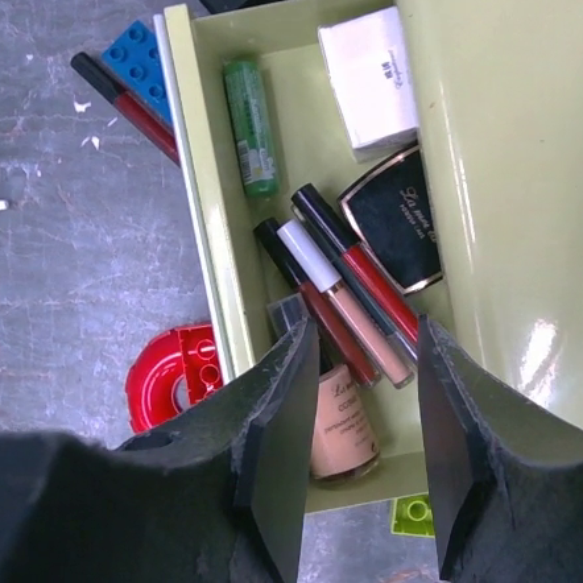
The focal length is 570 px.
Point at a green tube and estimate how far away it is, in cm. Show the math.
Position in the image: (242, 71)
Edge pixels: (239, 61), (264, 197)
Size in the image = √((264 − 239)² + (197 − 61)²) = 138 px
Physical size ≈ 7.0 cm
Depth = focal length × physical size ÷ size in the image = 570 × 7.0 ÷ 138 = 28.9 cm
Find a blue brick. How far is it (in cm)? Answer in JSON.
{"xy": [129, 56], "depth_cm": 33.9}
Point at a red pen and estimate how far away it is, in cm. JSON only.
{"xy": [311, 206], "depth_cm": 28.1}
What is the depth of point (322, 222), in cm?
28.2
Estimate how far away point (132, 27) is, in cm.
33.6
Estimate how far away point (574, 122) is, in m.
0.206
